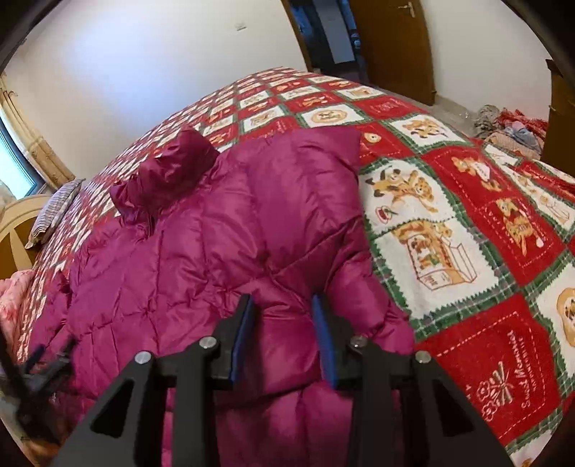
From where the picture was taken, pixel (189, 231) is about 0.166 metres away.
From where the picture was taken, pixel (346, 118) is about 0.251 metres away.
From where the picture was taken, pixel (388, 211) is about 0.142 metres away.
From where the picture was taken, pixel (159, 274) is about 0.152 metres away.
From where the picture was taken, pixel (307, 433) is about 0.071 metres away.
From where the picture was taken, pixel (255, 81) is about 0.644 metres away.
